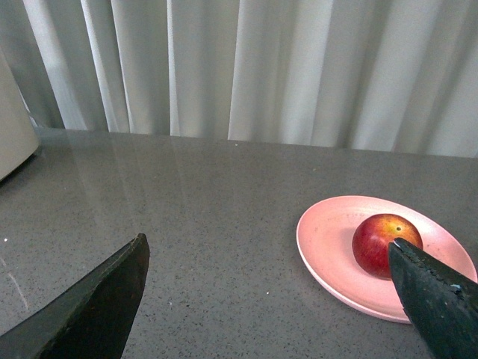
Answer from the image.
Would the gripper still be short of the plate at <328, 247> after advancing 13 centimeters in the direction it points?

yes

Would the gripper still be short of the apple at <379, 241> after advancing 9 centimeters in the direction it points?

yes

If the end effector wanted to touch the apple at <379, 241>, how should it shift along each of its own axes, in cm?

In the end effector's own frame, reaching the apple at <379, 241> takes a move of 16.2 centimeters to the right, 16.9 centimeters down and 19.7 centimeters forward.

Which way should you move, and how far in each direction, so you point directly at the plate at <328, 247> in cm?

It needs 12.2 centimeters to the right and 22.4 centimeters down.

